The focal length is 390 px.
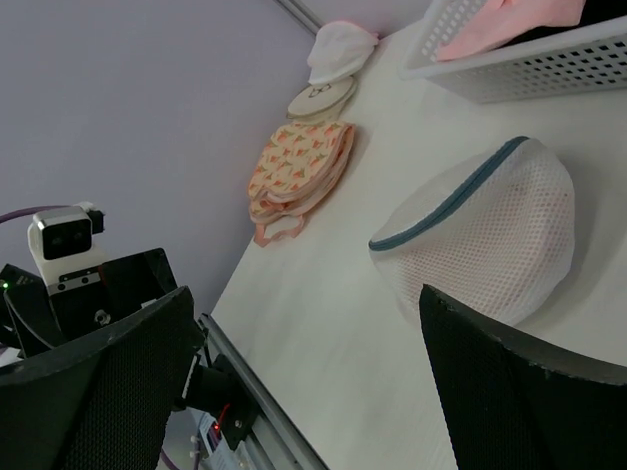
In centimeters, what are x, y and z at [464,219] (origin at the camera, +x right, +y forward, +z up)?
(12.0, 31.1, 1.2)

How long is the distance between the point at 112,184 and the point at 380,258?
0.635 meters

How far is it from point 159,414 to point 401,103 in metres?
0.621

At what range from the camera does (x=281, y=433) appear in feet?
1.593

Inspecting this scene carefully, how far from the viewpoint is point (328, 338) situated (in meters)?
0.505

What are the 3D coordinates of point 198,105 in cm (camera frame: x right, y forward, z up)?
(-24.9, 84.5, 28.1)

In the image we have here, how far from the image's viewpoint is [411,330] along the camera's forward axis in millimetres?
404

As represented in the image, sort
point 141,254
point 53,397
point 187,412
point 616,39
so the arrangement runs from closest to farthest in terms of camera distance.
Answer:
1. point 53,397
2. point 616,39
3. point 141,254
4. point 187,412

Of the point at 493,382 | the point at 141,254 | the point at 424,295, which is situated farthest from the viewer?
the point at 141,254

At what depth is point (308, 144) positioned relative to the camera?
751mm

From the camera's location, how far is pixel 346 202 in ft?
2.066

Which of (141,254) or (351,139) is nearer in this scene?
(141,254)

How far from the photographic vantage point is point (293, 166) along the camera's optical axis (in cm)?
75.1

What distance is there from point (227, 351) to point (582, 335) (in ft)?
1.863

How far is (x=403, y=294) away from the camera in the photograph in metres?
0.352

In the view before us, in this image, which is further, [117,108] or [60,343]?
[117,108]

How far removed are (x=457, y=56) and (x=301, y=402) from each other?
1.400 feet

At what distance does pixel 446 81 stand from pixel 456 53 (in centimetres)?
6.6

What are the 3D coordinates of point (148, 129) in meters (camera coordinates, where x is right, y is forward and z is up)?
(-0.342, 0.804, 0.219)

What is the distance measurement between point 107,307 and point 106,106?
1.803 feet

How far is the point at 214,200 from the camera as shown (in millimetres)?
889

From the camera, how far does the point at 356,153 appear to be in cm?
68.3

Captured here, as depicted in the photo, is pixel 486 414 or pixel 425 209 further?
pixel 425 209
